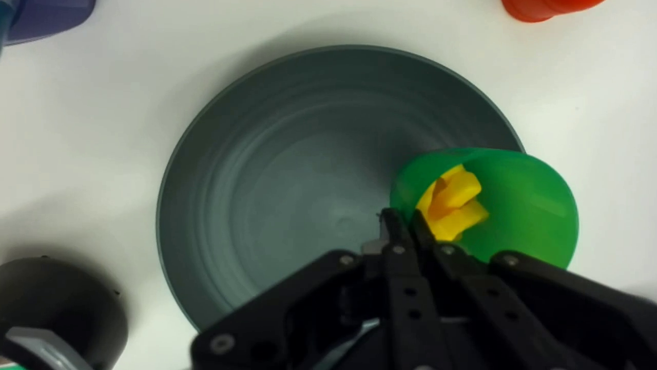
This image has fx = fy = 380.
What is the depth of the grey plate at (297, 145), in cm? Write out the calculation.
Actual size ≈ 21.5 cm
Opposite edges: (159, 248), (452, 72)
Apparent size = sqrt((452 - 159)^2 + (248 - 72)^2) = 342 px
Distance from the camera = focal length * actual size / apparent size = 380 * 21.5 / 342 = 23.9 cm
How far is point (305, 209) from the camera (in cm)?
27.9
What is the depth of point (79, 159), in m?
0.26
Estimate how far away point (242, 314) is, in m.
0.10
